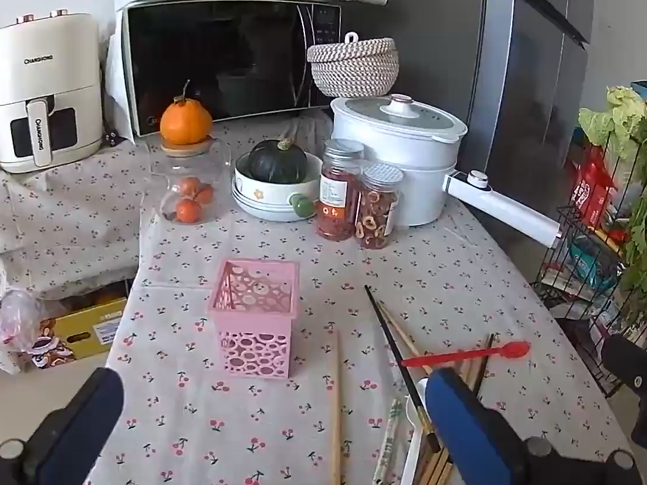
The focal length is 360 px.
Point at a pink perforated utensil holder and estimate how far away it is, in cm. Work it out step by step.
Position in the image: (254, 301)
Endpoints: (249, 376), (256, 259)
Span in pixels = sqrt((256 - 249)^2 + (376 - 259)^2) = 117 px
Actual span: about 11.7 cm
Depth = focal length * actual span / span in pixels = 360 * 11.7 / 117 = 36.0 cm
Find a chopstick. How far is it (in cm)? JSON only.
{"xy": [335, 393], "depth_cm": 34.1}
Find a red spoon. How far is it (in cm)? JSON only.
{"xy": [515, 349], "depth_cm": 36.8}
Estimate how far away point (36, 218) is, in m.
0.57
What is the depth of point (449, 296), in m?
0.46
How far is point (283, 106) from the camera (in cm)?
70.8
